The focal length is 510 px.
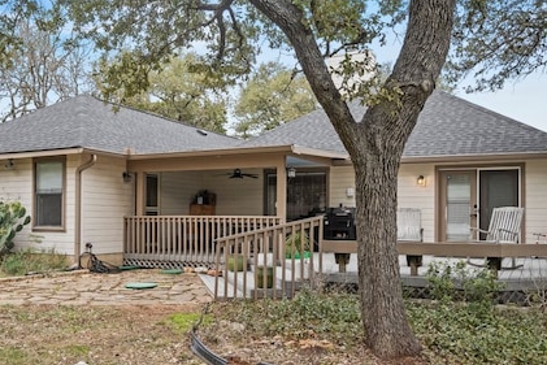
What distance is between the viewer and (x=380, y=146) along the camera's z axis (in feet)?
14.5

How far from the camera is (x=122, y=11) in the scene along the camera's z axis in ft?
21.1

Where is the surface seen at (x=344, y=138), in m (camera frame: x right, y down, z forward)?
(0.62, -0.38, 4.50)

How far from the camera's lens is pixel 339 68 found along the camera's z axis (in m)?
4.65

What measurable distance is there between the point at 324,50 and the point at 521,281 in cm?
397

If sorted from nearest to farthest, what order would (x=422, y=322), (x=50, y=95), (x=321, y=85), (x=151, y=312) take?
(x=321, y=85) < (x=422, y=322) < (x=151, y=312) < (x=50, y=95)

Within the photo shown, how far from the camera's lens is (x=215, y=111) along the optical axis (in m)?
28.8

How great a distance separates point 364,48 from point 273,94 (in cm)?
2516

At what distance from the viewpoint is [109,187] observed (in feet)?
37.7

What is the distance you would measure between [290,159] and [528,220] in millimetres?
4983

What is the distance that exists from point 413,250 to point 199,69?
12.0ft

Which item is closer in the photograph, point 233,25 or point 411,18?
point 411,18

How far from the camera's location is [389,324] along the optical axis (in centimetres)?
436

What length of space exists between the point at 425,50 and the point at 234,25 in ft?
10.2

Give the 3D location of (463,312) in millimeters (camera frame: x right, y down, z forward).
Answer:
(2094, 1440, 5672)

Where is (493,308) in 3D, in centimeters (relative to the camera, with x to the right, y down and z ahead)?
(253, 146, 594)

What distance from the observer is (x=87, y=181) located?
1088 centimetres

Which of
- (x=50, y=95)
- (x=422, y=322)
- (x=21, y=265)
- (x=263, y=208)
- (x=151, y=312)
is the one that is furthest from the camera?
(x=50, y=95)

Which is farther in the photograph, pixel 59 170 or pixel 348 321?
pixel 59 170

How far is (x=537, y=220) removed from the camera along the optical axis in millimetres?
10387

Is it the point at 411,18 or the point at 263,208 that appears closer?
the point at 411,18

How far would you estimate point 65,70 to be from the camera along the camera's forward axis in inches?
912

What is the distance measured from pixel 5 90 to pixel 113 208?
1320 centimetres
